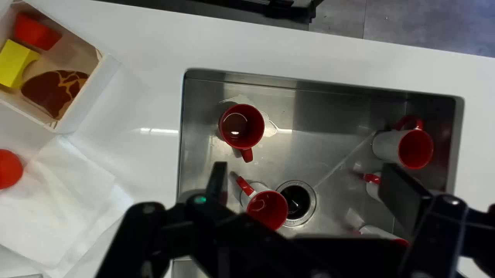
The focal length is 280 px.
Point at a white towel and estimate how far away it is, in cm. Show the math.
Location: (57, 201)
Edges: (14, 251), (96, 165)
Size in the image = √((96 - 14)² + (251 - 165)²) = 119 px
Physical size ≈ 18.3 cm
Depth = focal length · physical size / size in the image = 280 · 18.3 / 119 = 43.1 cm
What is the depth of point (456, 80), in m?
0.578
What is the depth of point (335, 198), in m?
0.723
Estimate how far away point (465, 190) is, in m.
0.605
